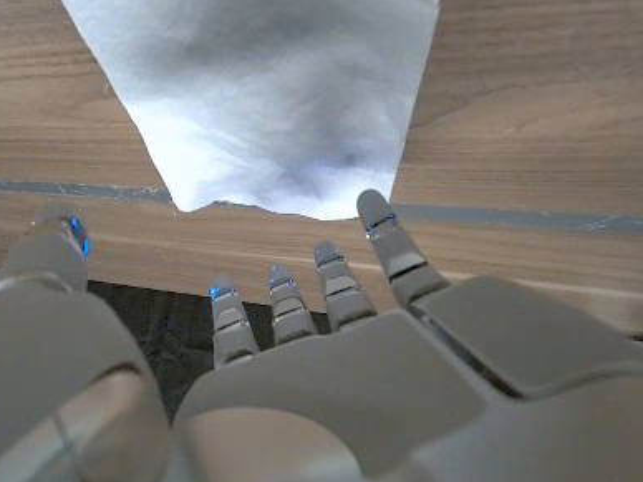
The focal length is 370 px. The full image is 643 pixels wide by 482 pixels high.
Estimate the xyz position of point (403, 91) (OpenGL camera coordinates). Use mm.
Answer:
(34, 60, -177)

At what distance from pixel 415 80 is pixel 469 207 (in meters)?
0.108

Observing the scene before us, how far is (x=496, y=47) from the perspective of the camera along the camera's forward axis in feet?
0.520

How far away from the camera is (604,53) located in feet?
0.528

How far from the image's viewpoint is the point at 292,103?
18.4 centimetres

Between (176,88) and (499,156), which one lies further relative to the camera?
(499,156)

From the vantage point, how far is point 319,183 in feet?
0.767

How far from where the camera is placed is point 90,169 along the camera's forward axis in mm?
249

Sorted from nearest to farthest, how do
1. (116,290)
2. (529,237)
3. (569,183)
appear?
(569,183) → (529,237) → (116,290)

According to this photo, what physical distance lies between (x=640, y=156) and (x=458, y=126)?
82mm

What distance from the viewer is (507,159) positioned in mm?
214

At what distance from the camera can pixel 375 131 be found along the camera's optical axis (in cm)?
19.8

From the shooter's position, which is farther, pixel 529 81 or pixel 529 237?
pixel 529 237

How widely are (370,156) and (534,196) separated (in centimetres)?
9.7

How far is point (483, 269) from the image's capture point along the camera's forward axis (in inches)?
13.16

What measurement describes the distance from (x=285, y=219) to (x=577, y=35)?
0.609 ft

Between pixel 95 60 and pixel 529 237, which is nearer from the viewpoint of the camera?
pixel 95 60

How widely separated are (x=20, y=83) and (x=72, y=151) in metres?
0.058

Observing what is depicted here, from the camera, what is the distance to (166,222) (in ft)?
1.041

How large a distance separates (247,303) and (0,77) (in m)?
0.389

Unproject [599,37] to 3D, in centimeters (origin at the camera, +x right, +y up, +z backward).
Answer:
(9.3, 6.5, -15.5)

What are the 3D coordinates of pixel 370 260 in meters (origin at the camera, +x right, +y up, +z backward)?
(0.039, -0.017, -0.343)

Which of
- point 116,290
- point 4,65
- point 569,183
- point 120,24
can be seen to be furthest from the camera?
point 116,290
